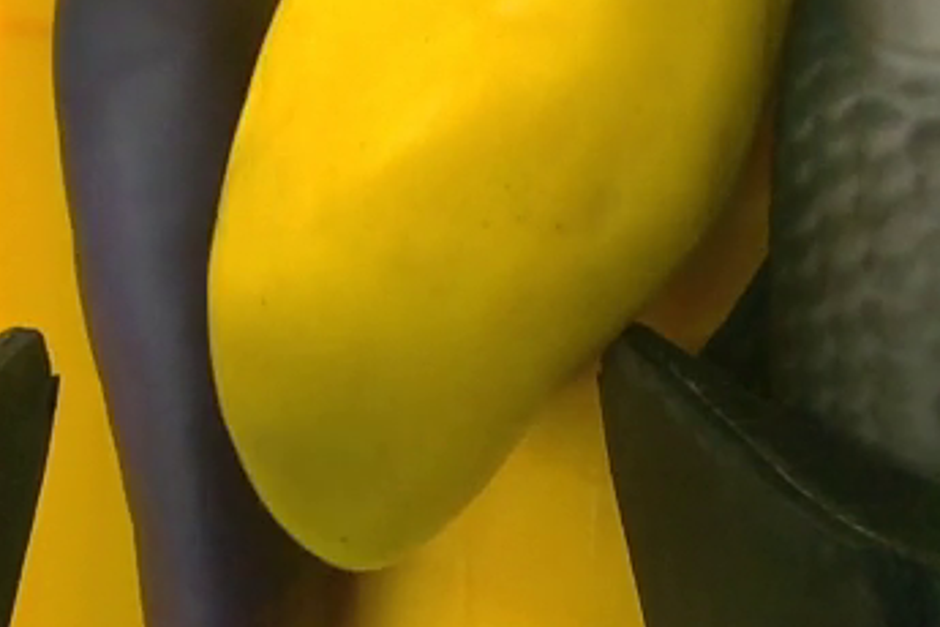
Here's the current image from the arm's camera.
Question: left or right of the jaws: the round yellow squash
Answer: Right.

